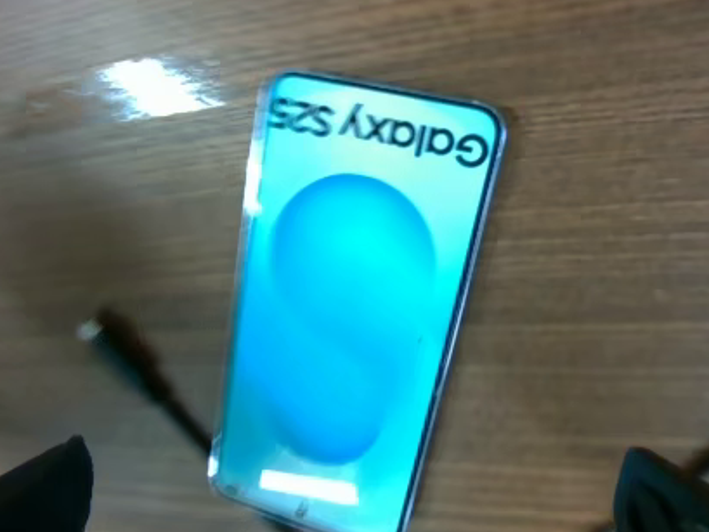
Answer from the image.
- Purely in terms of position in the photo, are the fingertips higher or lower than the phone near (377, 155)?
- The fingertips are lower in the photo.
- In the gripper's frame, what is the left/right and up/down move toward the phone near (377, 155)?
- It's 0.6 cm to the right and 3.5 cm up in the gripper's frame.
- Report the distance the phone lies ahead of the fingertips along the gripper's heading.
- The phone: 8.2 cm.
